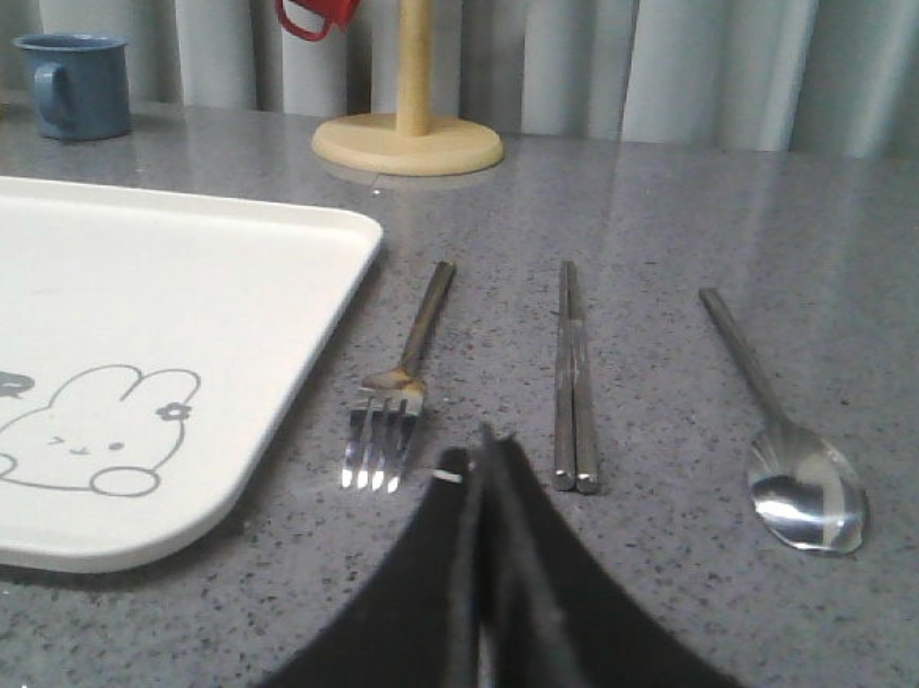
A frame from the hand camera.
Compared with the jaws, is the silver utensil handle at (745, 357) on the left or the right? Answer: right
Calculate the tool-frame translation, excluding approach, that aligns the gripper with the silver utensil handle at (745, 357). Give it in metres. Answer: right by 0.113 m, down by 0.071 m
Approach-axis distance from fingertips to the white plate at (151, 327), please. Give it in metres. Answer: 0.205 m
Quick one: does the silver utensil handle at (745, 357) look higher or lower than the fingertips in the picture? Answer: higher
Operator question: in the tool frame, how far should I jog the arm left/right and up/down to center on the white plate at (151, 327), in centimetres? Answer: left by 13.9 cm, down by 5.9 cm
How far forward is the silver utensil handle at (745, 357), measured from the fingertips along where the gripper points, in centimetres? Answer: 20.3 cm
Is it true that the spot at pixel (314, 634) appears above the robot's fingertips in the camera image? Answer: no
